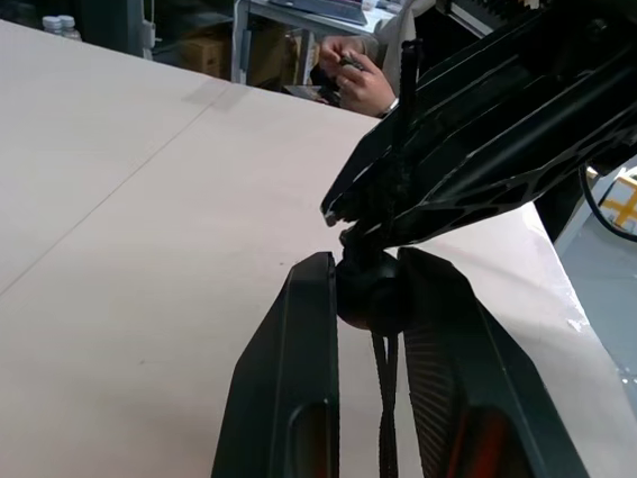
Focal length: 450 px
The point at (69, 252) has a depth from the camera of 28.2 centimetres.
Looking through the camera, the point at (327, 327) is about 7.1 centimetres away.
From the lens, the point at (7, 327) is about 23.2 centimetres away.
Given the point at (207, 253) and the point at (436, 283), the farther one from the lens is the point at (207, 253).
In this image, the depth of the point at (129, 169) is roughly 37.1 centimetres.
